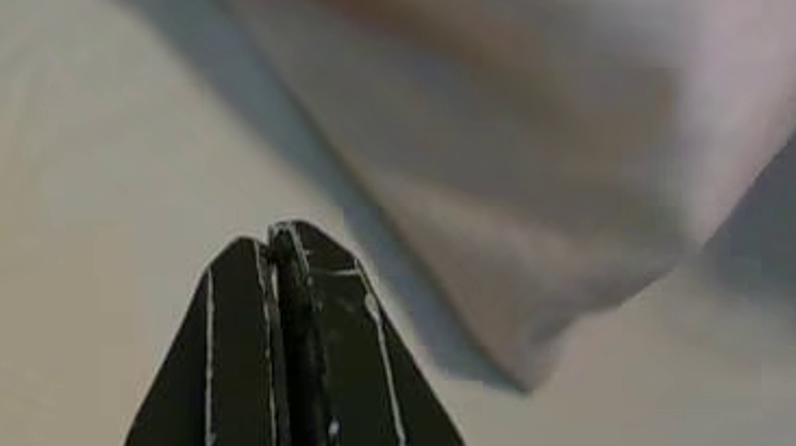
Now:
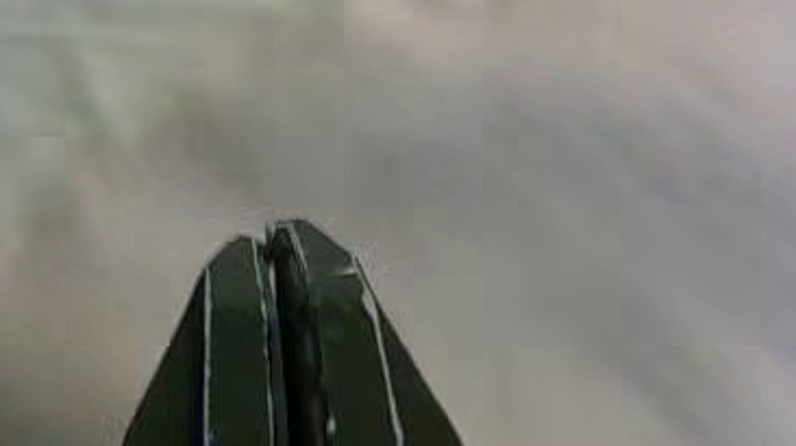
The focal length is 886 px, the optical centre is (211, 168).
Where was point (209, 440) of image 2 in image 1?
on the gripper
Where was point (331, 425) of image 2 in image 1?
on the gripper
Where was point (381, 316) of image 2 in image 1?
on the gripper
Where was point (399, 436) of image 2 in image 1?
on the gripper
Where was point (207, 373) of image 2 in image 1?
on the gripper
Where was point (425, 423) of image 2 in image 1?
on the gripper
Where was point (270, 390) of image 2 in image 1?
on the gripper
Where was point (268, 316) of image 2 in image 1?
on the gripper
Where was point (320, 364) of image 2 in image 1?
on the gripper
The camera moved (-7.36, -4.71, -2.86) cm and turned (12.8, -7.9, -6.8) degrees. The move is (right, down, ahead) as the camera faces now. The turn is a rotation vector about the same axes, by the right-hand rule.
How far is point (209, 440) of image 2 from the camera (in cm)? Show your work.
Match in image 1: it moves with the camera, so can't triangulate
Depth ≈ 7.1 cm
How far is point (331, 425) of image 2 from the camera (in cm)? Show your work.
Match in image 1: it moves with the camera, so can't triangulate
Depth ≈ 7.0 cm
